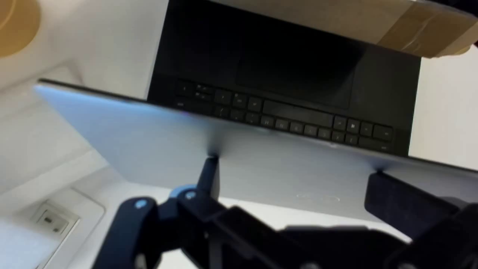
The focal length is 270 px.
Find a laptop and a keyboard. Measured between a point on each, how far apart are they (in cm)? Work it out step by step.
Laptop: at (253, 70), depth: about 33.7 cm
Keyboard: at (208, 100), depth: about 32.6 cm
Offset across the image: about 6.6 cm
Depth offset = 33.7 - 32.6 = 1.1 cm
Straight-line distance = sqrt(offset across the image^2 + depth offset^2) = sqrt(6.6^2 + 1.1^2) = 6.7 cm
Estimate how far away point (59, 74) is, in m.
0.299
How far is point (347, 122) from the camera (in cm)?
35.7
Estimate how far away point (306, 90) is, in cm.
34.9
